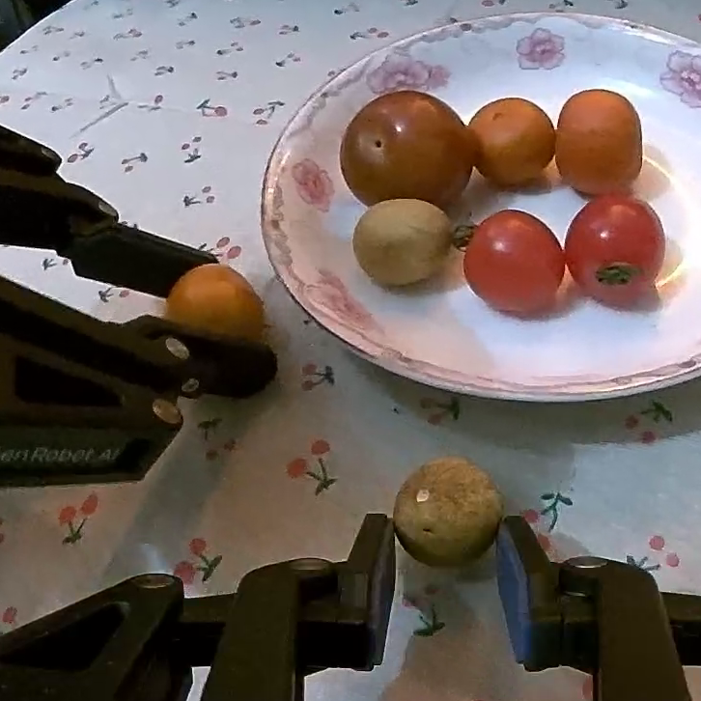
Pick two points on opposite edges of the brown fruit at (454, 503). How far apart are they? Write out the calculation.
Real size ≈ 2.3 cm
Edge pixels: (414, 558), (480, 469)
Apparent size = √((480 - 414)² + (558 - 469)²) = 111 px
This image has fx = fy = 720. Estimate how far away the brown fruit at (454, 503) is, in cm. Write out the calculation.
Distance = focal length · real size / apparent size = 720 · 2.3 / 111 = 14.9 cm
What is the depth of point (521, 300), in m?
0.207
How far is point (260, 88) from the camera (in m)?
0.313
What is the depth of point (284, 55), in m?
0.330
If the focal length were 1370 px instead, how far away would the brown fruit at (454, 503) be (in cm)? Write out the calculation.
Distance = focal length · real size / apparent size = 1370 · 2.3 / 111 = 28.4 cm
